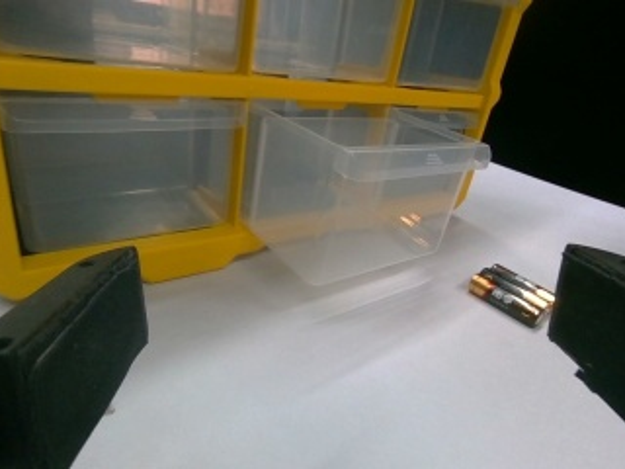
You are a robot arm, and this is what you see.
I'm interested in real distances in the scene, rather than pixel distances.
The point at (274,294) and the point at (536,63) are eighty-nine centimetres apart.
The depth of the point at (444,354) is twenty-four centimetres.
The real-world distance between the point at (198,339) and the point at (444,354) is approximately fourteen centimetres.
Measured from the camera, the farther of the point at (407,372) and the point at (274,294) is the point at (274,294).
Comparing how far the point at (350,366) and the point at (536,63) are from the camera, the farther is the point at (536,63).
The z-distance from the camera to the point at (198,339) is twenty-two centimetres.
